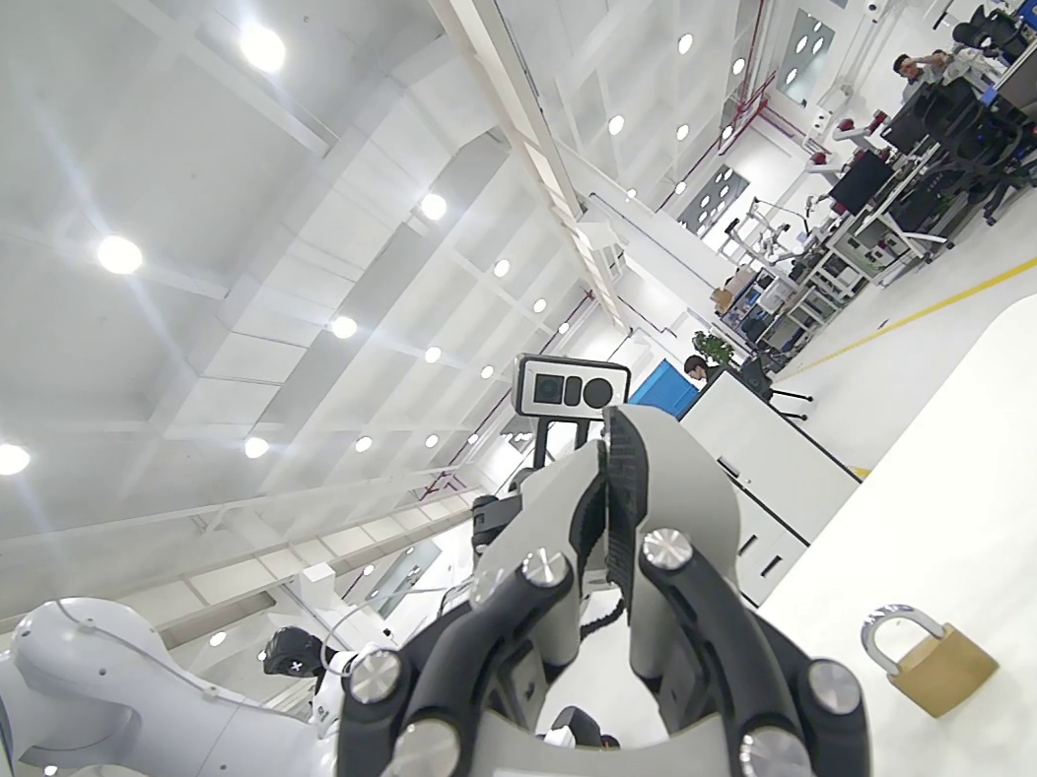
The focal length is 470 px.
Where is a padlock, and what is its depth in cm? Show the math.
Location: (927, 658)
Edges: (871, 612), (971, 695)
Span in pixels = sqrt((971 - 871)^2 + (695 - 612)^2) = 130 px
Physical span ≈ 6.4 cm
Depth = focal length * physical span / span in pixels = 470 * 6.4 / 130 = 23.1 cm
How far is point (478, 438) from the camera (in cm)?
703.4
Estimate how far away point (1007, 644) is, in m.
0.231
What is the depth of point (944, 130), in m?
3.390
